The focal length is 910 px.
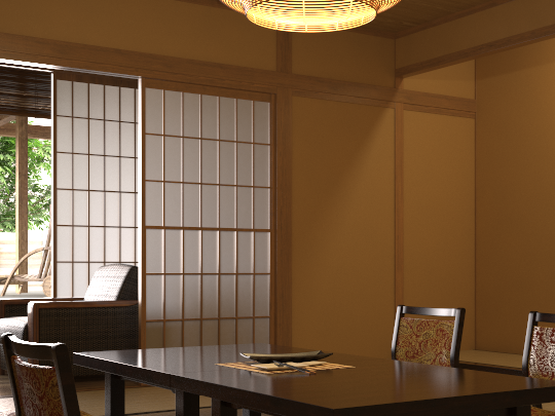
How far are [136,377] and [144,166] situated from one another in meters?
2.46

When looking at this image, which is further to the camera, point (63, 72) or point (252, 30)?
point (63, 72)

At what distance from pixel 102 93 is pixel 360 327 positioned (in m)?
6.91

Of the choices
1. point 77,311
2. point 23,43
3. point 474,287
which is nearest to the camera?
point 23,43

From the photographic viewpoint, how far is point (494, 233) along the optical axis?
7071mm

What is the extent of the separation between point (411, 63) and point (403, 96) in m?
0.28

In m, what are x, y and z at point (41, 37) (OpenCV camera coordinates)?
(-1.38, -1.00, 5.44)

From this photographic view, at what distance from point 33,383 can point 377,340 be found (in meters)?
4.51

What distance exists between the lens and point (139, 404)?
4889 millimetres

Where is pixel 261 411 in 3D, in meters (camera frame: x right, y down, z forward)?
(-0.05, 0.67, 2.97)

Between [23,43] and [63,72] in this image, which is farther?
[63,72]

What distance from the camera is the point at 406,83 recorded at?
694 centimetres

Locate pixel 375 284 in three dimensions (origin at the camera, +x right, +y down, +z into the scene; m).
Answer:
(0.72, 0.56, 6.68)

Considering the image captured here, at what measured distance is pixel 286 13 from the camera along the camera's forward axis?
3.83m

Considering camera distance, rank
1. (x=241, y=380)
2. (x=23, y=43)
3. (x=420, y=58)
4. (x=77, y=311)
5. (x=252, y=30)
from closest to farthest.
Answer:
(x=241, y=380) < (x=23, y=43) < (x=77, y=311) < (x=252, y=30) < (x=420, y=58)

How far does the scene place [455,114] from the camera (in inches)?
283

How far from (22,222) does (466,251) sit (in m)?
4.99

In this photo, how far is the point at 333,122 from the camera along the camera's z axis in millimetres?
6558

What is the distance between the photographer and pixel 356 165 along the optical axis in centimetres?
664

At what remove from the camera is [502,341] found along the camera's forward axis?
6.95m

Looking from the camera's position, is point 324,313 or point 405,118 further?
point 405,118

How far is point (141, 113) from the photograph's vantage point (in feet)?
18.9

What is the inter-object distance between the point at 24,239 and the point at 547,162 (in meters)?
5.70
